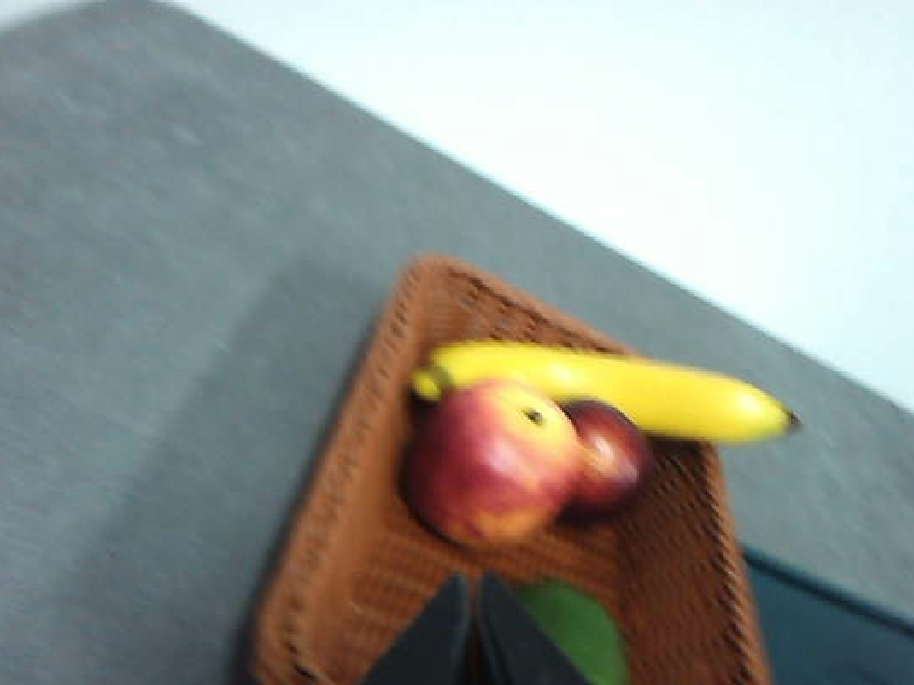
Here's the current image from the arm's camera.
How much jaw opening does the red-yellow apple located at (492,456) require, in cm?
7.1cm
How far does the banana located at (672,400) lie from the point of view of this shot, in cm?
40.4cm
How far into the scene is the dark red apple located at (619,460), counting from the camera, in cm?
36.8cm
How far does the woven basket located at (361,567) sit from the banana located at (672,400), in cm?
18.7cm
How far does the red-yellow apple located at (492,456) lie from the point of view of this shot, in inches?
12.3in
